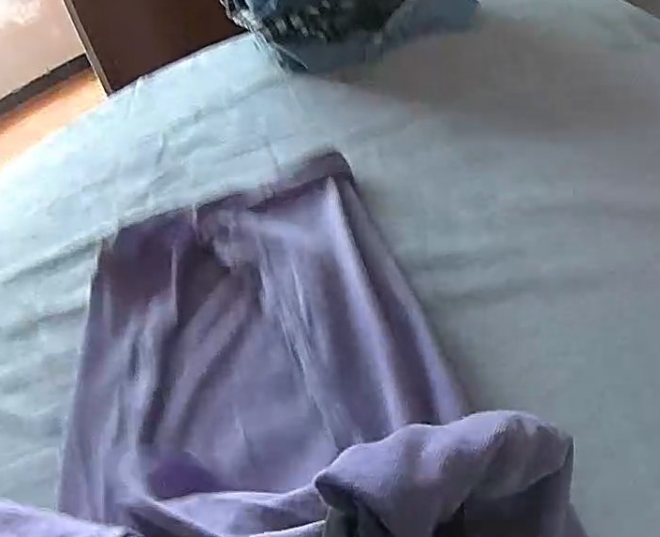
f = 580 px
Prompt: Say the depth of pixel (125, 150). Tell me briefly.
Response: It's 56.5cm away.

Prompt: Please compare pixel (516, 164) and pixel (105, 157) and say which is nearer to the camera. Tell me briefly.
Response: Pixel (516, 164), I think.

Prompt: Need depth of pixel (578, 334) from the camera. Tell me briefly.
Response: Approximately 26.6cm.

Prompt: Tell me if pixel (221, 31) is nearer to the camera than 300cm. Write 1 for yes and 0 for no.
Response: 1

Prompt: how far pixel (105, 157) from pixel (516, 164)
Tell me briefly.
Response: Approximately 41.2cm.

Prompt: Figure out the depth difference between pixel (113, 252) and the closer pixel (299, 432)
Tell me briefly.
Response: Close to 13.6cm.

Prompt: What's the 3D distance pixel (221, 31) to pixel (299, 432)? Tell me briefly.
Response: About 171.5cm.

